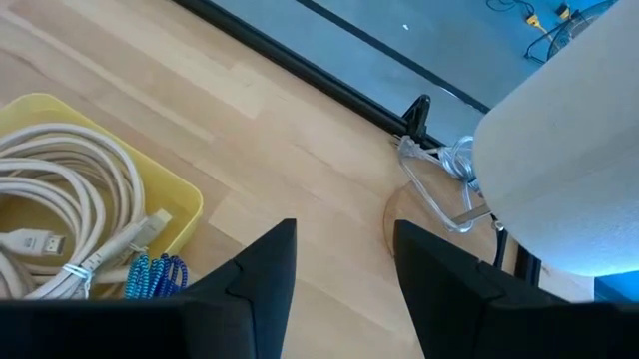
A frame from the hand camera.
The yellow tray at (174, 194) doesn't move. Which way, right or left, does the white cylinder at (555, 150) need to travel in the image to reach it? left
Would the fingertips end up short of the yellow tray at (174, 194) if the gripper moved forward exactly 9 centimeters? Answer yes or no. yes
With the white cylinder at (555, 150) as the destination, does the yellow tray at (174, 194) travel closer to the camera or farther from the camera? closer
